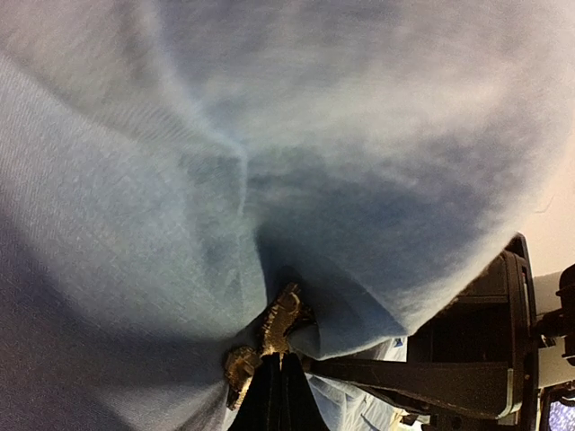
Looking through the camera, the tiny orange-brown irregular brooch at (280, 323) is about 9 cm away.
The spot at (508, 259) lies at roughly 10 cm from the camera.
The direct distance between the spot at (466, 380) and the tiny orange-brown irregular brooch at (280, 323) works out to 7 cm.
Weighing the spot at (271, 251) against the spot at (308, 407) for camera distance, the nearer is the spot at (308, 407).
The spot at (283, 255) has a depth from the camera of 8 cm.
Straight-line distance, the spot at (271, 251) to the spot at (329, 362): 5 cm.
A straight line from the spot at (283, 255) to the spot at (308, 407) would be 4 cm long.
